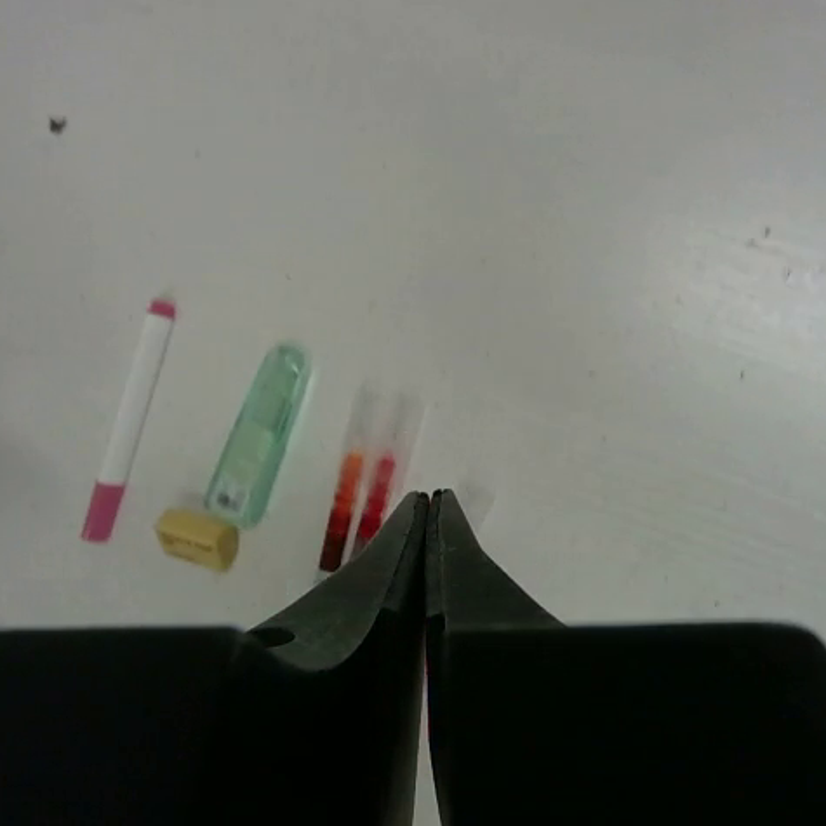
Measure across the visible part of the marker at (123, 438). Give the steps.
Actual size ≈ 12.5 cm
Edges: (93, 541), (165, 297)
Size in the image = √((165 − 93)² + (541 − 297)²) = 254 px
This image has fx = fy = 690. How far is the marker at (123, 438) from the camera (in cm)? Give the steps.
Distance from the camera = focal length × actual size / size in the image = 690 × 12.5 / 254 = 34.0 cm
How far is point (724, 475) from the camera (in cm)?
27.8
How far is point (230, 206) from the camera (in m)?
0.328
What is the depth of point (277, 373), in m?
0.319
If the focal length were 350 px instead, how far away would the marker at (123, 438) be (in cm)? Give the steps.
Distance from the camera = focal length × actual size / size in the image = 350 × 12.5 / 254 = 17.2 cm
